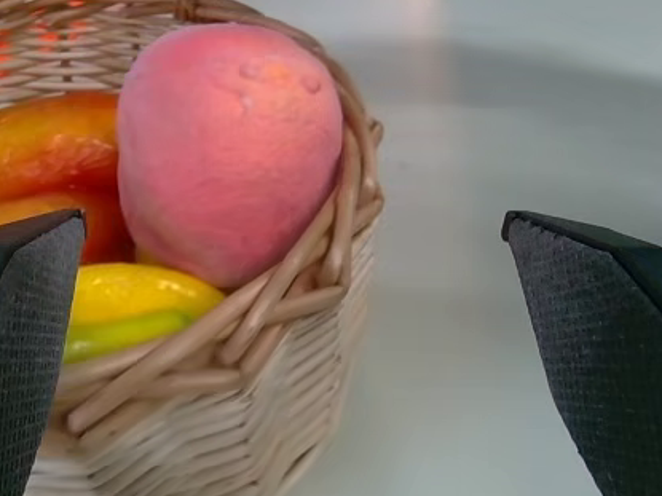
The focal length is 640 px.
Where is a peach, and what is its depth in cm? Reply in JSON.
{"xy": [230, 112], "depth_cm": 15.9}
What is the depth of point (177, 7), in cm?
25.4
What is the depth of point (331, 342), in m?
0.178
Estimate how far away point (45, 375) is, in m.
0.085
